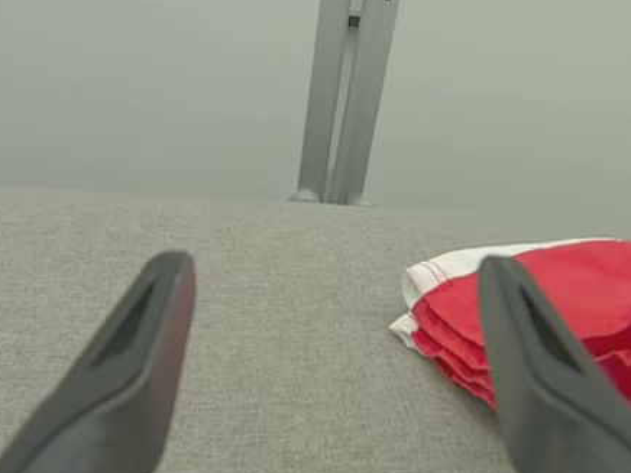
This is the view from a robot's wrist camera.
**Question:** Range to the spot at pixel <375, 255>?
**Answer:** Estimated at 435 millimeters.

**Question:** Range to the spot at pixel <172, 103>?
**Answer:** Estimated at 766 millimeters.

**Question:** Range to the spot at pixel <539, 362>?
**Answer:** Estimated at 87 millimeters.

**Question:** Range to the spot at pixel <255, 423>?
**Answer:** Estimated at 291 millimeters.

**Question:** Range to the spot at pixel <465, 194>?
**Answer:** Estimated at 856 millimeters.

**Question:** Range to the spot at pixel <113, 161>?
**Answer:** Estimated at 788 millimeters.

